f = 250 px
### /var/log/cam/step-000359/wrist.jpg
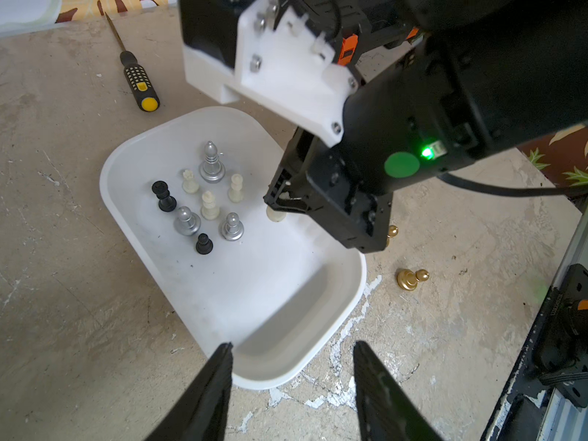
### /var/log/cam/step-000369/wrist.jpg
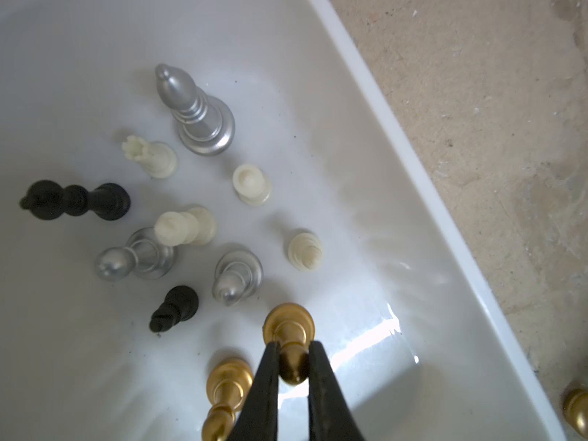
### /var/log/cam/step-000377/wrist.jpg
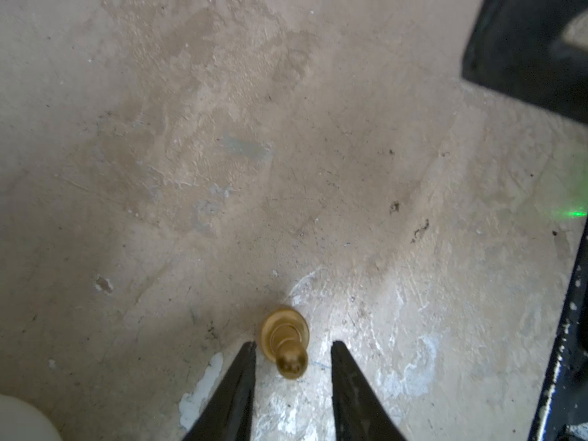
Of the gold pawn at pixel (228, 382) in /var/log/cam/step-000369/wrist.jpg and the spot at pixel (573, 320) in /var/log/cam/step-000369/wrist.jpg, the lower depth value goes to the gold pawn at pixel (228, 382) in /var/log/cam/step-000369/wrist.jpg.
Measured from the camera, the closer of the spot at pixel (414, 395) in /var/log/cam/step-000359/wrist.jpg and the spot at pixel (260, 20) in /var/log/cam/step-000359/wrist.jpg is the spot at pixel (260, 20) in /var/log/cam/step-000359/wrist.jpg.
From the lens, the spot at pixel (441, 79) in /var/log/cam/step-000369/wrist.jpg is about 14.7cm away.
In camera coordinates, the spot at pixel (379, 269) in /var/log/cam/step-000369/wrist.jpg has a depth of 13.5cm.
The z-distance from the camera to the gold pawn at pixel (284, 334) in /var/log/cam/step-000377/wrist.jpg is 11.4cm.
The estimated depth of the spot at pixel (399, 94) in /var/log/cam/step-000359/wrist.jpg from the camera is 10.4cm.
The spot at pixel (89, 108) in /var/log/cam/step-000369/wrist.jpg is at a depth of 12.9cm.
